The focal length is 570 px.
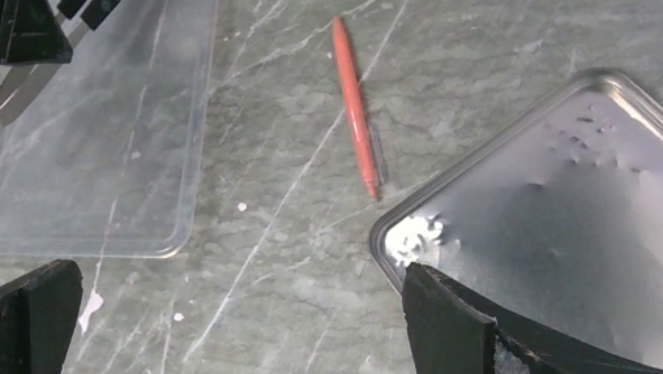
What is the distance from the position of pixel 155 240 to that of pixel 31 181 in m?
0.151

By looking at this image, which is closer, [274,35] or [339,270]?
[339,270]

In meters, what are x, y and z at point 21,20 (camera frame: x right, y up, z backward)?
(-0.223, 0.121, -0.386)

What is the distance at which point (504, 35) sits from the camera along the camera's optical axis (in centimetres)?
39.7

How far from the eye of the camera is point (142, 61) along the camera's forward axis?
482 millimetres

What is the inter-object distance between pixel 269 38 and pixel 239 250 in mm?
171

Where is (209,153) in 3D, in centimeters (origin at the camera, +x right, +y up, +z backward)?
(-9.7, 2.7, -43.8)

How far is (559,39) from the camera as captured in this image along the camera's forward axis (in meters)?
0.385

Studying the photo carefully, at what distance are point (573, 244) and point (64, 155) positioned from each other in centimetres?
40.6

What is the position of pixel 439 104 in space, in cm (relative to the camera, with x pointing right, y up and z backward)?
(7.1, 5.5, -39.6)

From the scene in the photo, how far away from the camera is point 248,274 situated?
40.1 centimetres

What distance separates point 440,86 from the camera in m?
0.400

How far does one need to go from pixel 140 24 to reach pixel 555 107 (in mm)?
347

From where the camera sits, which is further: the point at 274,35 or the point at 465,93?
the point at 274,35

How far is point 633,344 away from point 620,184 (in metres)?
0.091

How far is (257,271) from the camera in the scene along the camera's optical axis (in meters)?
0.401

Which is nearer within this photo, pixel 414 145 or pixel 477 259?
pixel 477 259

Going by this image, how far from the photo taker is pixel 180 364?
15.67 inches

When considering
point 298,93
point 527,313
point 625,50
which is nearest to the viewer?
point 527,313

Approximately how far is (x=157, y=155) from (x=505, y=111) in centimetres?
26.4

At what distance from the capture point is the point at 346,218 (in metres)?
0.393

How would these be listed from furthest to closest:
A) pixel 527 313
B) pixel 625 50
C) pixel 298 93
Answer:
pixel 298 93, pixel 625 50, pixel 527 313

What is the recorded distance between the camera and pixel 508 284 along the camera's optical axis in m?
0.354
